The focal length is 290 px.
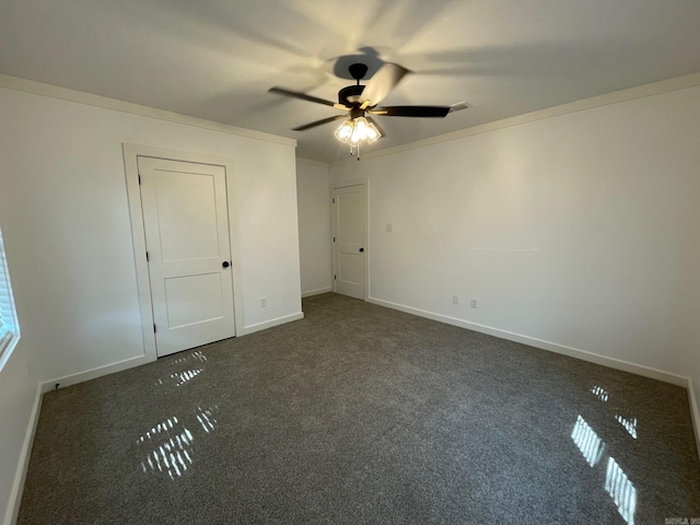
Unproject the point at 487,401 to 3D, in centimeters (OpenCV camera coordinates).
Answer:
(105, 107, 221)

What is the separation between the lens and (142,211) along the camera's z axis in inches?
108

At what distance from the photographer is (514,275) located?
3.24m

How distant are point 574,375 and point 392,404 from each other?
1708mm

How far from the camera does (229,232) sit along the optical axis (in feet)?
11.0

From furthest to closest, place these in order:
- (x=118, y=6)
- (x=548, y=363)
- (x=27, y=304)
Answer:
(x=548, y=363)
(x=27, y=304)
(x=118, y=6)

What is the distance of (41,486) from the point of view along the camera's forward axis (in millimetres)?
1537

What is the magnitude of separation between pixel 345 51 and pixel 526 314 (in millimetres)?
3062

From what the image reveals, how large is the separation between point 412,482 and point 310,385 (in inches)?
45.5

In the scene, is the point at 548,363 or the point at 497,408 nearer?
the point at 497,408

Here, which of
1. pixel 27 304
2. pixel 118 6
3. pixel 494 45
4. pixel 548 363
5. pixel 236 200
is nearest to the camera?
pixel 118 6

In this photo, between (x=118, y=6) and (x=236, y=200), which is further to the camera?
(x=236, y=200)

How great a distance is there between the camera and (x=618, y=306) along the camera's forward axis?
262 cm

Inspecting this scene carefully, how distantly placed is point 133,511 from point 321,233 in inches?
172

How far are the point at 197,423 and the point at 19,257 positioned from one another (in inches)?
74.2

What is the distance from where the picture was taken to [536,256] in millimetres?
3053

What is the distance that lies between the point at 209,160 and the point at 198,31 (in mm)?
1598

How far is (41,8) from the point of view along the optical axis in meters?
1.47

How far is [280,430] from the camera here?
1936mm

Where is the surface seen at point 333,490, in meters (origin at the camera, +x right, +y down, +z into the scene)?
(-0.09, 1.18, 1.49)

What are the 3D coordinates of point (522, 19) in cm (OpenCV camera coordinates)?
(95, -134, 159)

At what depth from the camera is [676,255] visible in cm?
235

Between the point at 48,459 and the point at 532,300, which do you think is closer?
the point at 48,459
